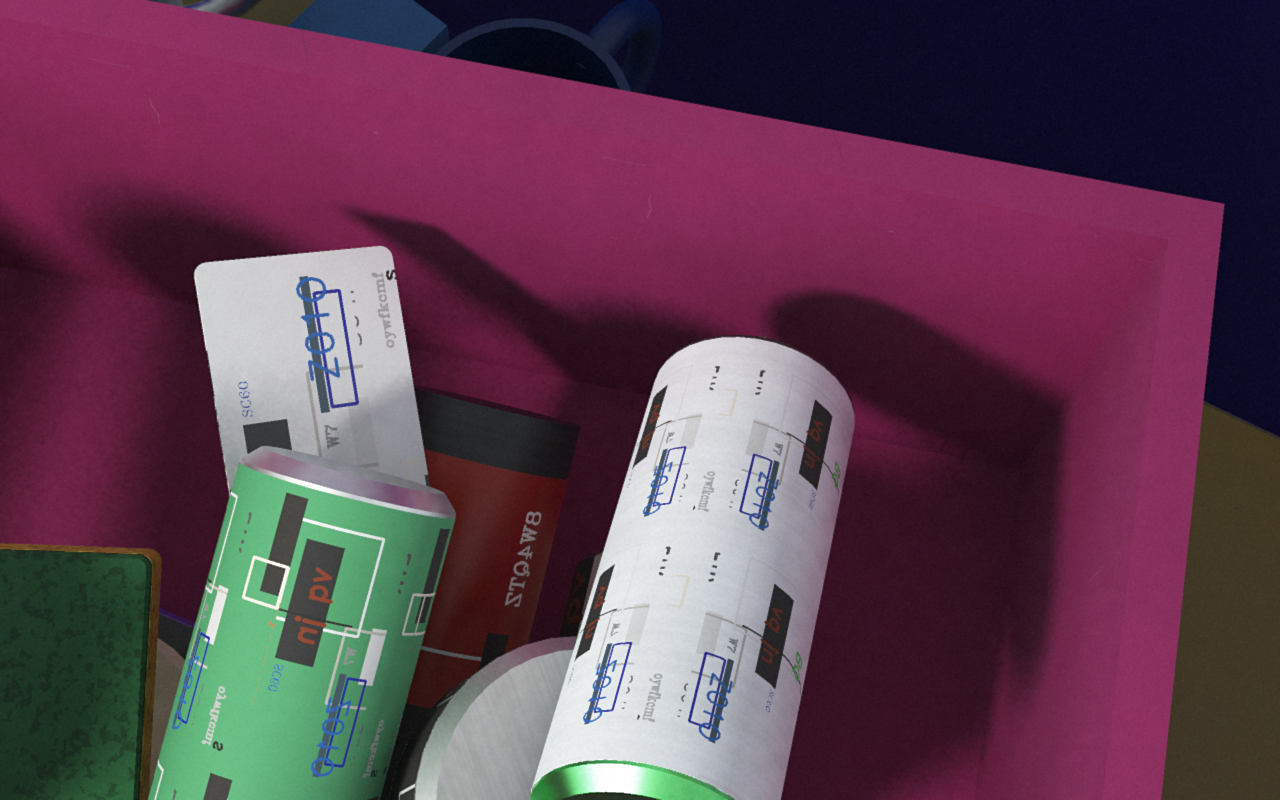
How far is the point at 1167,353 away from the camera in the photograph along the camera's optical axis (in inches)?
16.34

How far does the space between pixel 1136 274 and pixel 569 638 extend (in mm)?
164

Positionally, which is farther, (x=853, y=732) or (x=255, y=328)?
(x=853, y=732)

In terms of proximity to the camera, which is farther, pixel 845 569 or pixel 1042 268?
pixel 845 569

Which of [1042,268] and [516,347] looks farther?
[516,347]

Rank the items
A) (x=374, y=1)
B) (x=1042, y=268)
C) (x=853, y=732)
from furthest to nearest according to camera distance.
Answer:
(x=374, y=1) → (x=853, y=732) → (x=1042, y=268)

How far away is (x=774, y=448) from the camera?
43.4 cm

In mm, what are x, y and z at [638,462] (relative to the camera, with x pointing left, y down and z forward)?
(0, 15, 445)

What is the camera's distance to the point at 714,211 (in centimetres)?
46.0

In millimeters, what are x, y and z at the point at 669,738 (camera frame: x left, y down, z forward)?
(-6, 70, 379)

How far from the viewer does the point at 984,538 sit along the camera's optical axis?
0.573m

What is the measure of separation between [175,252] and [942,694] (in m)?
0.270

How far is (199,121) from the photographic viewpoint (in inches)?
18.65

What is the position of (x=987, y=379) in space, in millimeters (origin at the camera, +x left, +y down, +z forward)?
(-99, -6, 521)

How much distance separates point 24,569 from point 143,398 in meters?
0.135

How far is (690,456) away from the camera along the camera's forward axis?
1.416ft

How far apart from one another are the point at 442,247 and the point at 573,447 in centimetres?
6.8

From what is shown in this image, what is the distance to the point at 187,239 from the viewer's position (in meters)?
0.549

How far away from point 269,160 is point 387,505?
0.393 ft

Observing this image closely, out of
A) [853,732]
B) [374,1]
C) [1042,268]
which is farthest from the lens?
[374,1]

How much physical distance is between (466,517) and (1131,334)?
0.581 ft

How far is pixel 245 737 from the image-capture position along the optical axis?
1.351 feet

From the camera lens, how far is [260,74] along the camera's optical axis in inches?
17.45
